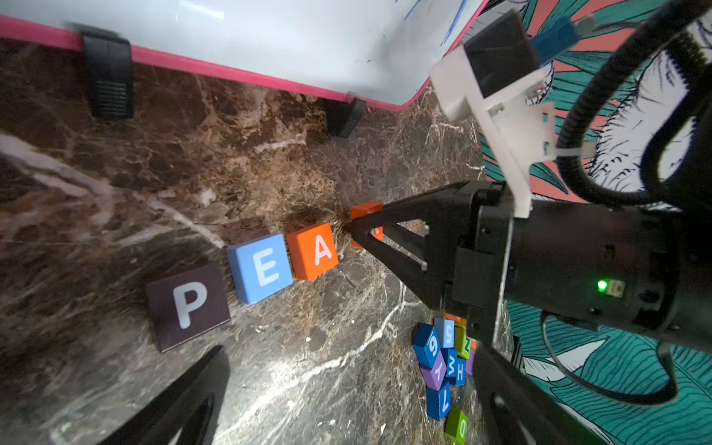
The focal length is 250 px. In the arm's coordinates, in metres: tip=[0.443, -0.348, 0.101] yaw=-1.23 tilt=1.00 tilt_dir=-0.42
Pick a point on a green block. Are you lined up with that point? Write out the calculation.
Green block: at (458, 334)
Where the gripper would land if lowered vertically: (253, 325)
Offset right in the image ≈ 0.280 m
Offset up in the image ≈ -0.052 m
Image right, in the arm's axes = (cos(yaw), sin(yaw)) = (cos(-1.23), sin(-1.23)) = (0.334, -0.942)
Image up, in the arm's axes = (-sin(yaw), cos(yaw)) = (0.942, 0.334)
Move = offset right · image right + offset up · image up = 0.280 · (0.334, -0.942) + (-0.052) · (0.942, 0.334) = (0.045, -0.281) m
Target = tip + move = (0.443, -0.348) + (0.045, -0.281) = (0.488, -0.629) m
Length of the move = √(0.045² + (-0.281)²) = 0.285 m
Lined up (within 0.02 m)? 0.285 ≥ 0.02, so no
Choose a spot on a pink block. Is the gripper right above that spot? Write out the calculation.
Pink block: at (434, 376)
Where the gripper would land if lowered vertically: (253, 325)
Offset right in the image ≈ 0.203 m
Offset up in the image ≈ -0.078 m
Image right, in the arm's axes = (cos(yaw), sin(yaw)) = (cos(-1.23), sin(-1.23)) = (0.334, -0.942)
Image up, in the arm's axes = (-sin(yaw), cos(yaw)) = (0.942, 0.334)
Move = offset right · image right + offset up · image up = 0.203 · (0.334, -0.942) + (-0.078) · (0.942, 0.334) = (-0.006, -0.217) m
Target = tip + move = (0.443, -0.348) + (-0.006, -0.217) = (0.437, -0.565) m
Length of the move = √((-0.006)² + (-0.217)²) = 0.217 m
Lined up (within 0.02 m)? 0.217 ≥ 0.02, so no
